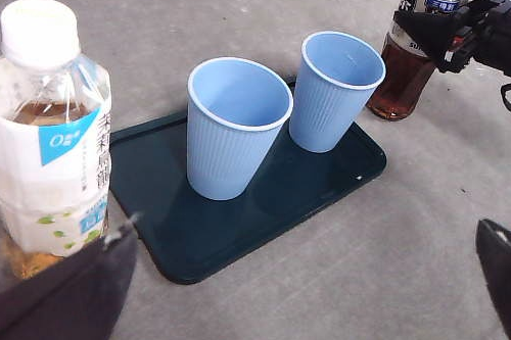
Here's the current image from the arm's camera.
The Euclidean distance from the gripper fingertips to the bottle at [42, 100] is 16 cm.
The lateral shift required before the jaws line up with the tray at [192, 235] is 10 cm to the left.
Only counting the approach direction, the tray is forward of the fingertip plane by 23 cm.
